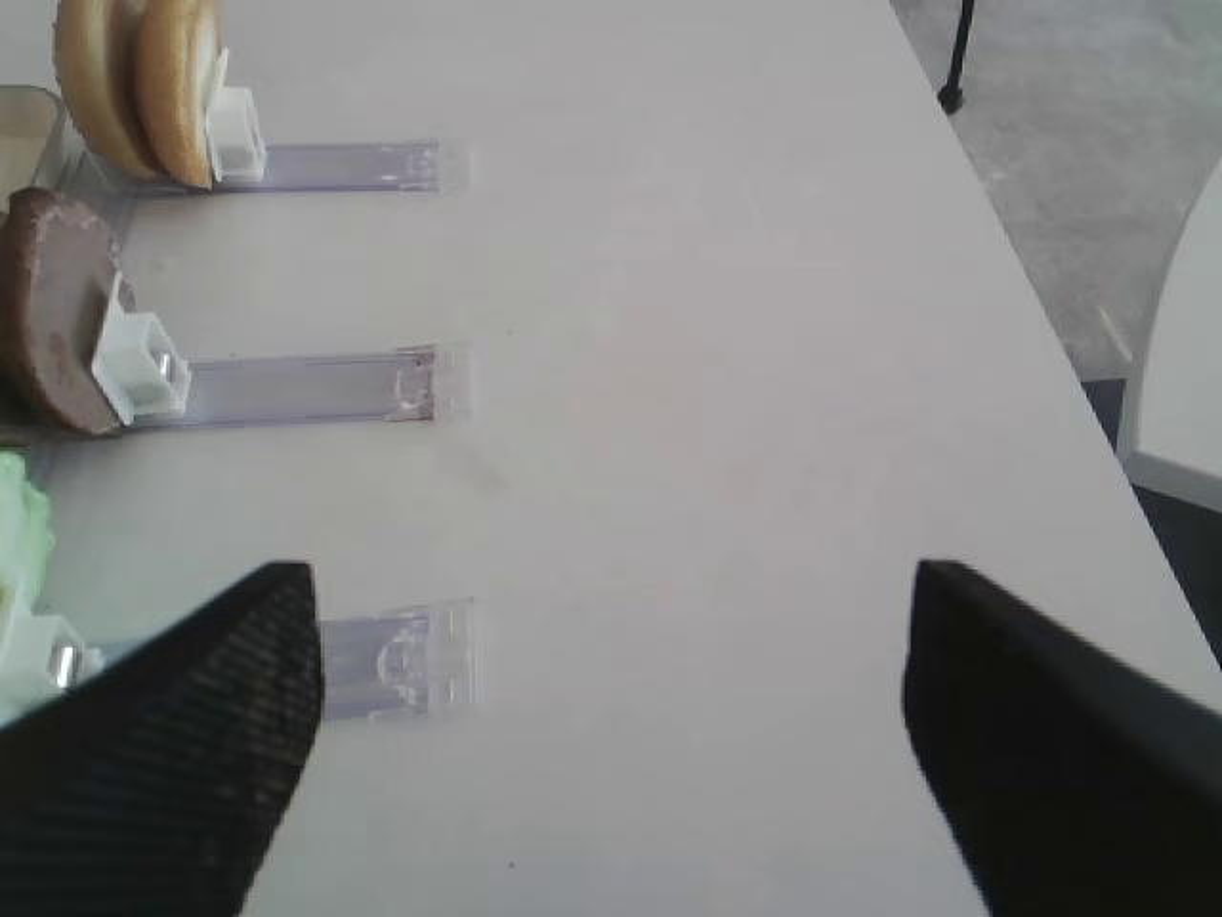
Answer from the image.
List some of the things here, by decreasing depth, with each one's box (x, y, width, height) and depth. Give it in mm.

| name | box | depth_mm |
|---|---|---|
| clear plastic tray | [61, 139, 409, 102] | 493 |
| white round table | [1117, 166, 105, 346] | 485 |
| white plastic block | [204, 50, 63, 131] | 461 |
| clear plastic tray | [132, 344, 338, 88] | 407 |
| tan round cookie | [136, 0, 85, 187] | 402 |
| tan round cookie | [53, 0, 109, 180] | 397 |
| white plastic block | [92, 271, 99, 155] | 360 |
| clear plastic tray | [321, 600, 156, 120] | 331 |
| white plastic block | [0, 602, 99, 111] | 289 |

